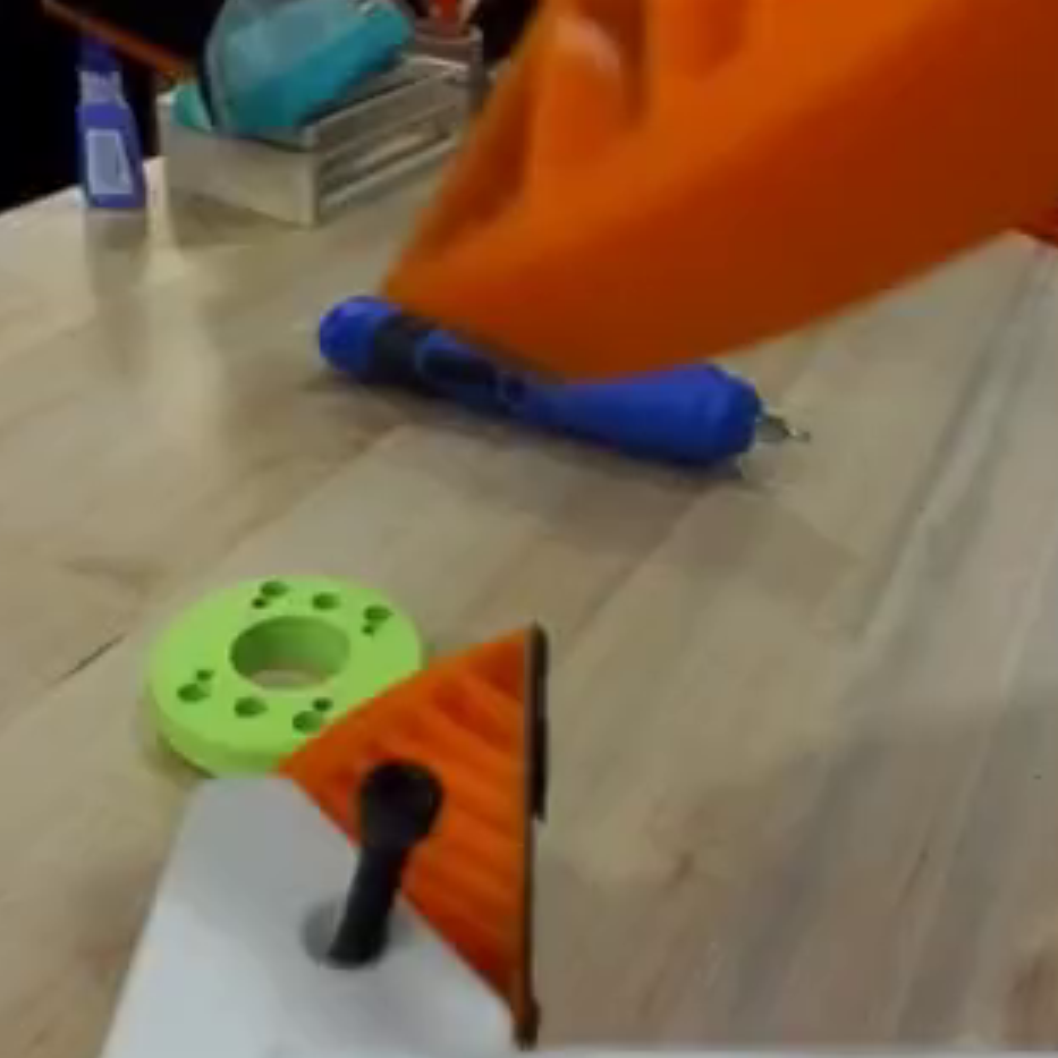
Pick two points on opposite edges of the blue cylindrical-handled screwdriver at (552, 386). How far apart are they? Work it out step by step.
Real span ~ 23.0 cm
Opposite edges: (321, 340), (798, 436)
Span in pixels = sqrt((798 - 321)**2 + (436 - 340)**2) = 487 px
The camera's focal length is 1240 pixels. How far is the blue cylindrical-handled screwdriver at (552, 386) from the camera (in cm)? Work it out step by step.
Depth = focal length * real span / span in pixels = 1240 * 23.0 / 487 = 58.6 cm
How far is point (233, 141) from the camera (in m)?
0.733
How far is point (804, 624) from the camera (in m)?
0.477
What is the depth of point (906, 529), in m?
0.537
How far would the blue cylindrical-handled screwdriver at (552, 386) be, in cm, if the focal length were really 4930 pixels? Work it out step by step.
Depth = focal length * real span / span in pixels = 4930 * 23.0 / 487 = 232.8 cm
